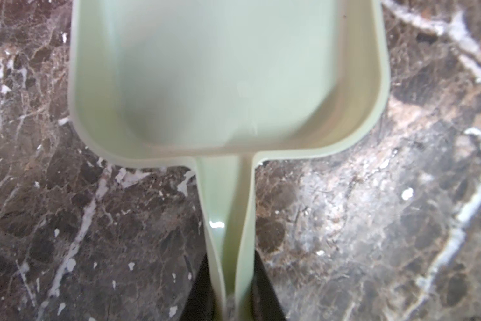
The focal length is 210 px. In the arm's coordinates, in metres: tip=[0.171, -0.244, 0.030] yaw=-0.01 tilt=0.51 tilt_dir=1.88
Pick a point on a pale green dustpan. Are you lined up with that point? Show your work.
Pale green dustpan: pixel (230, 57)
Going straight down, the gripper lands at: (230, 263)
Gap right in the image ≈ -0.002 m
Gap up in the image ≈ 0.089 m
Image right, in the arm's axes = (cos(yaw), sin(yaw)) = (cos(-0.01), sin(-0.01)) = (1.000, -0.010)
Image up, in the arm's axes = (-sin(yaw), cos(yaw)) = (0.010, 1.000)
Move = gap right × image right + gap up × image up = -0.002 × (1.000, -0.010) + 0.089 × (0.010, 1.000) = (-0.001, 0.089) m
New position = tip + move = (0.171, -0.244) + (-0.001, 0.089) = (0.170, -0.155) m
Distance to move = √((-0.001)² + 0.089²) = 0.089 m
Lined up (within 0.02 m)? 0.089 ≥ 0.02, so no
